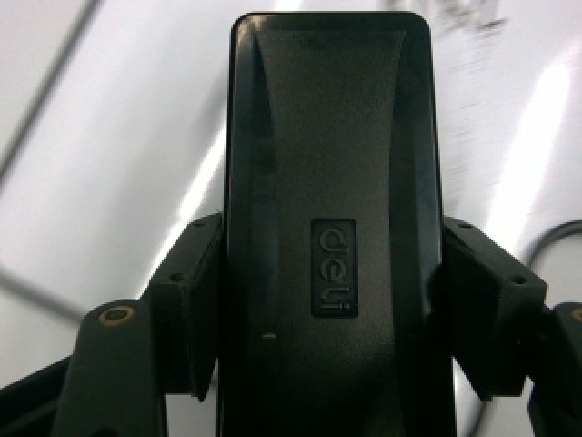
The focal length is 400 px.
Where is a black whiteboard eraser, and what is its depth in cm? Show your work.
Location: (330, 226)
Endpoints: (226, 225), (441, 223)
Apparent size = sqrt((441 - 226)^2 + (225 - 223)^2) = 215 px
Physical size ≈ 4.3 cm
Depth = focal length * physical size / apparent size = 400 * 4.3 / 215 = 8.0 cm
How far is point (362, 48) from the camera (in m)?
0.084
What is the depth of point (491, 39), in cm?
12.5
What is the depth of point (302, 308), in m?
0.077
